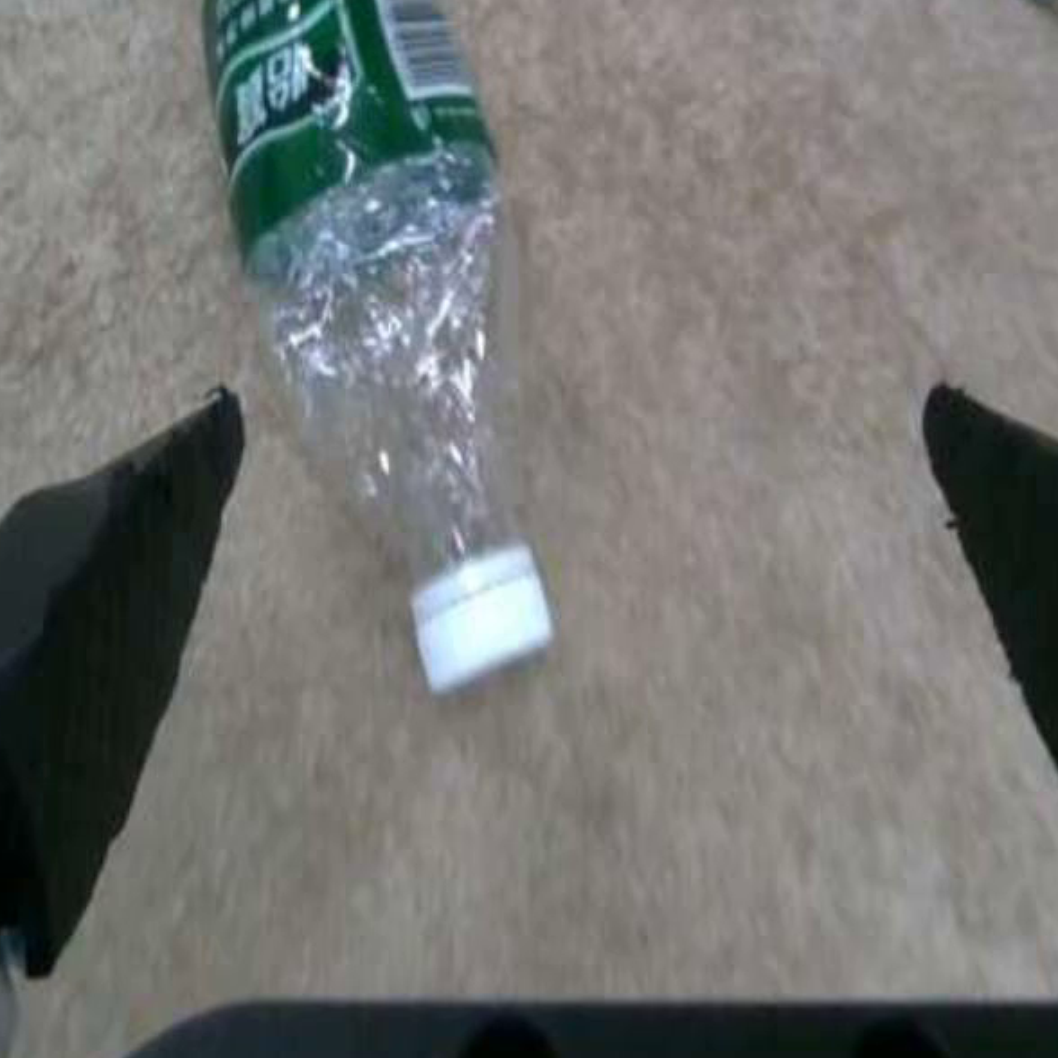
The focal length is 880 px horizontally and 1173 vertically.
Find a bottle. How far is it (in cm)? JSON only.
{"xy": [353, 137], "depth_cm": 19.9}
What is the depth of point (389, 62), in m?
0.20
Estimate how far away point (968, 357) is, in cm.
27.7
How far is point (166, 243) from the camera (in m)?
0.22
